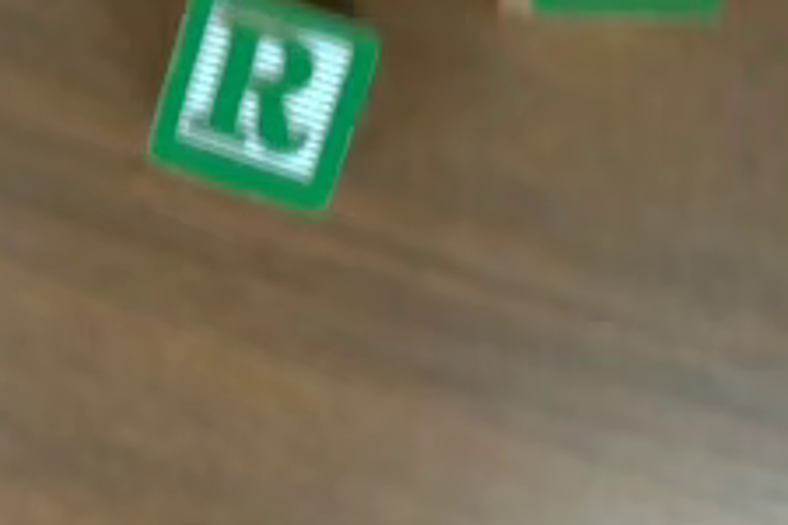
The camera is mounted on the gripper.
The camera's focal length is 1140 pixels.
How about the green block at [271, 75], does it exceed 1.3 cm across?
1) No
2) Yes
2
